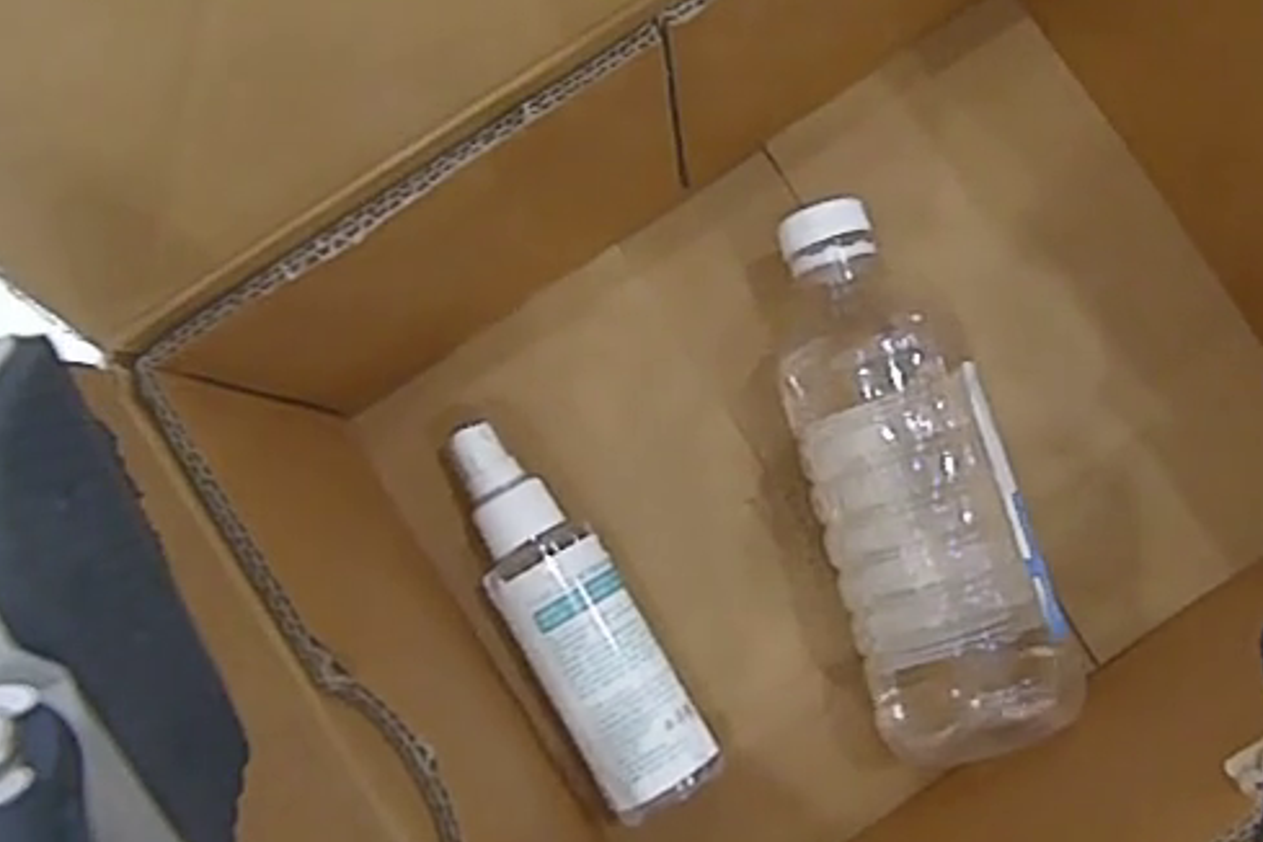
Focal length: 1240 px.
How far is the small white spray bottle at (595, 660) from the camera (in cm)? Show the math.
True size ≈ 13.8 cm
Edge pixels: (463, 426), (675, 801)
Apparent size = sqrt((675 - 463)^2 + (801 - 426)^2) = 431 px
Distance from the camera = focal length * true size / apparent size = 1240 * 13.8 / 431 = 39.7 cm
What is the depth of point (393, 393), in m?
0.430
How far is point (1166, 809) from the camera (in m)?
0.292
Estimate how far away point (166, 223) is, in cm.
26.4
